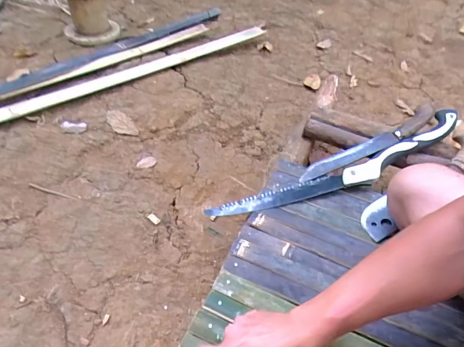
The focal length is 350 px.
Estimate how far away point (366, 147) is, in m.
0.744
